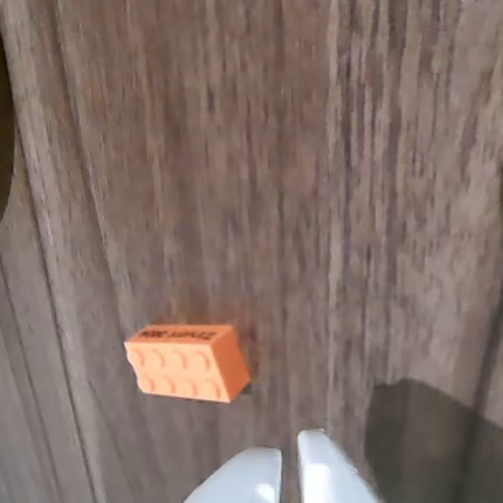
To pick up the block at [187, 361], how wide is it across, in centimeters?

2.0 centimeters

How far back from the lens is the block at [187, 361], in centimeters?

15.6 centimeters

